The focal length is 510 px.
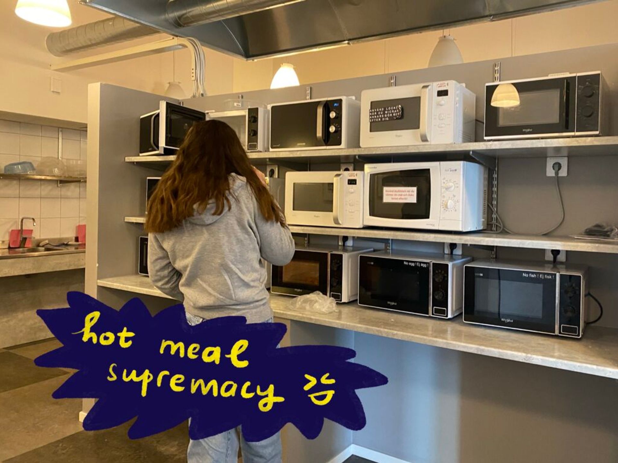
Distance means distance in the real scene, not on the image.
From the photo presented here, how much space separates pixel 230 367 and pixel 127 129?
2191mm

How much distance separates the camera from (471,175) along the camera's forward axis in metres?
2.10

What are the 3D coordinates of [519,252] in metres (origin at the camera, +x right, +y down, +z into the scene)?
(0.94, 0.10, 2.29)

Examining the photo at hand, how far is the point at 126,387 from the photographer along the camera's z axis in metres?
1.36

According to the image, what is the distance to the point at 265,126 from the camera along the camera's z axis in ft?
8.69

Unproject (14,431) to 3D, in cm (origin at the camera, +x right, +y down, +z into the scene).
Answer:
(-166, 113, 288)

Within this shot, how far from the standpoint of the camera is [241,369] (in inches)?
51.9

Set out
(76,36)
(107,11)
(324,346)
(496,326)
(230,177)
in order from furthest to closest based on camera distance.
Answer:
(76,36)
(107,11)
(496,326)
(230,177)
(324,346)

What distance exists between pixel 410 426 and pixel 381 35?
2294mm

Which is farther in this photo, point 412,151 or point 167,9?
point 167,9

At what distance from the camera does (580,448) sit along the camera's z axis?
84.6 inches

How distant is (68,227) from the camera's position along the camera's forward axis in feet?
16.4

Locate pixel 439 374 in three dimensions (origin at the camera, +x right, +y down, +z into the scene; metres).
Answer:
(0.62, 0.69, 2.47)

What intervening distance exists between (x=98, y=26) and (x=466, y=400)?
3.89 m

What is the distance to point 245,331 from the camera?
1.35 metres

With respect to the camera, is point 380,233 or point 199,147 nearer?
point 199,147

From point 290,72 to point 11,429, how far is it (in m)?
3.36

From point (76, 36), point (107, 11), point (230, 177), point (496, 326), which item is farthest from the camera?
point (76, 36)

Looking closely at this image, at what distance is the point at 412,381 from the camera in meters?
2.55

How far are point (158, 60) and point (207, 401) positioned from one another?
4.92 metres

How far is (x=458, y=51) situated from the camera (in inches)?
160

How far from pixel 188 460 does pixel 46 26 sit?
4149mm
